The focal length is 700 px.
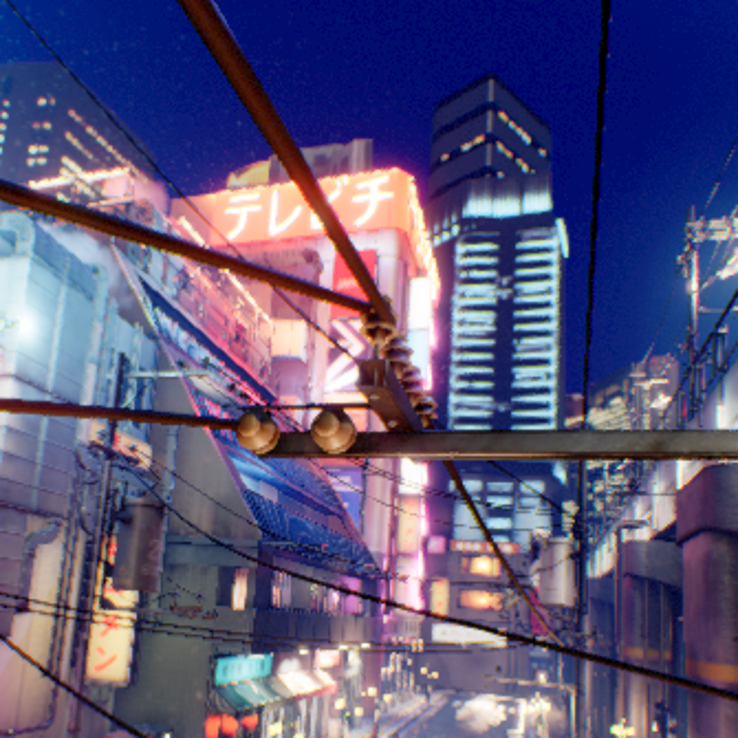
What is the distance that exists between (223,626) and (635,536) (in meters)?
20.5

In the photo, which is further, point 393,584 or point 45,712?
point 393,584

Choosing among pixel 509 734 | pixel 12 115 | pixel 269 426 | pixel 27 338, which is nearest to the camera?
pixel 269 426

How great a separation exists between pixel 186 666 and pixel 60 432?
7.80m

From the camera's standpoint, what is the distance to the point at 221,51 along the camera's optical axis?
107 centimetres

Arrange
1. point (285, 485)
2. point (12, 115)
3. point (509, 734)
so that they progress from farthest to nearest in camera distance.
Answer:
1. point (12, 115)
2. point (509, 734)
3. point (285, 485)

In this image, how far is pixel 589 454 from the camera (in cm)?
240

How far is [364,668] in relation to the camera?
1455 inches

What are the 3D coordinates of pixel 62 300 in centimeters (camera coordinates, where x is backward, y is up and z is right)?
(-1484, 143, -662)

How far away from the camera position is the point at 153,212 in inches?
1069

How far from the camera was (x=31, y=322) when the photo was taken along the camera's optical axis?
13718mm

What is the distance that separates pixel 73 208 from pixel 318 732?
31588 millimetres

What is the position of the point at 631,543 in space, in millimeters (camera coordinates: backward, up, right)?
(-28637, -7061, 10186)

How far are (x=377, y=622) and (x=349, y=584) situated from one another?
231 cm

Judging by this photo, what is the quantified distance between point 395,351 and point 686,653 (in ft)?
58.1

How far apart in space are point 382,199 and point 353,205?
6.03ft

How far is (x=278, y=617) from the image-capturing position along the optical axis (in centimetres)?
1978

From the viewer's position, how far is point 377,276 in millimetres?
44973

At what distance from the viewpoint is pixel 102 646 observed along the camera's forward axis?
14.5 m

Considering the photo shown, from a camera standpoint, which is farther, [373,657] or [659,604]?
[373,657]

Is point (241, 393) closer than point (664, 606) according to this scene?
Yes

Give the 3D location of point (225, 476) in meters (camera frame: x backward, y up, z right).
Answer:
(-19.50, -3.11, -4.14)

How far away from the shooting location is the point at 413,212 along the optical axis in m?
48.4
